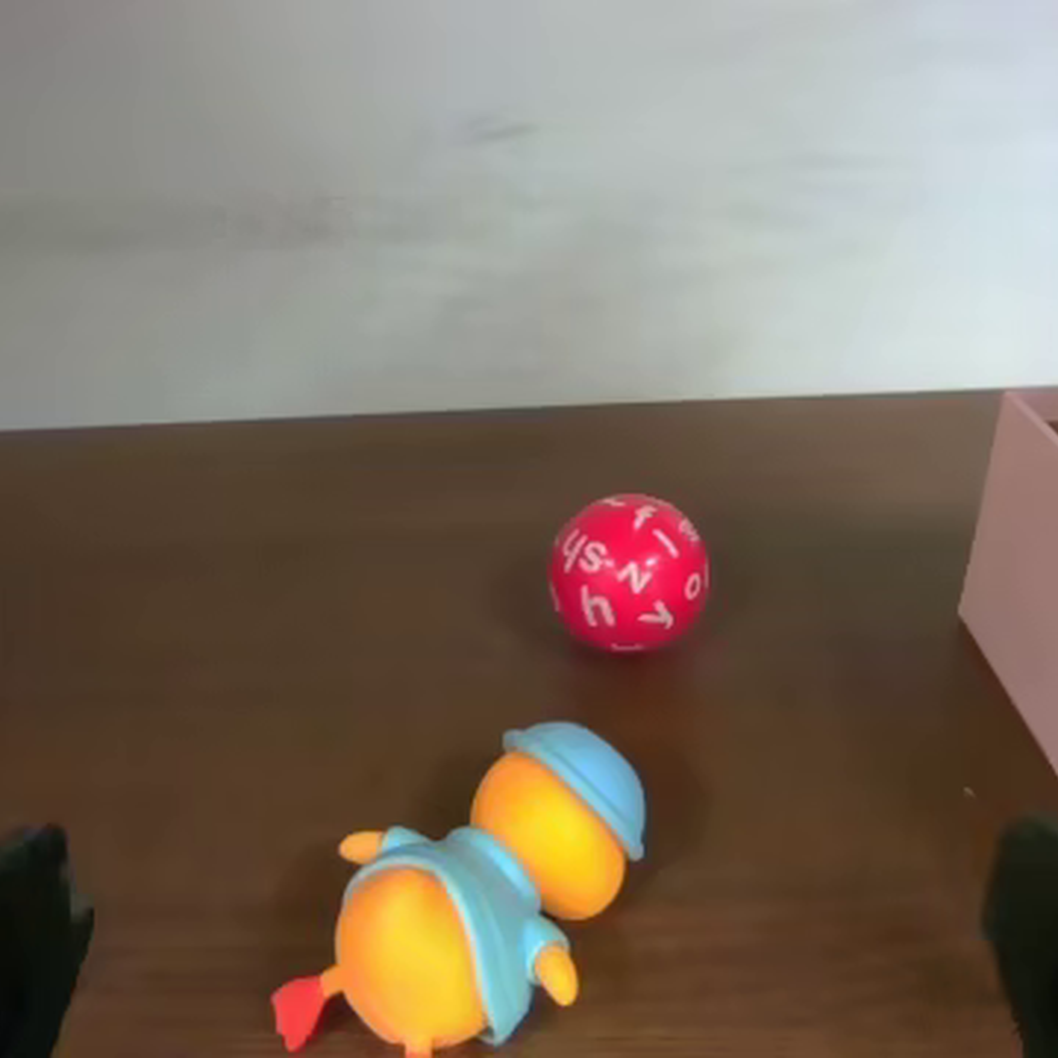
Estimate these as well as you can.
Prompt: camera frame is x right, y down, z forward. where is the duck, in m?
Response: (-0.022, 0.103, 0.238)

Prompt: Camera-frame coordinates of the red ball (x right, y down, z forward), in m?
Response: (0.033, 0.015, 0.370)

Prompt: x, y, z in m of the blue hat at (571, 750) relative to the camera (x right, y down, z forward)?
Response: (0.008, 0.066, 0.288)

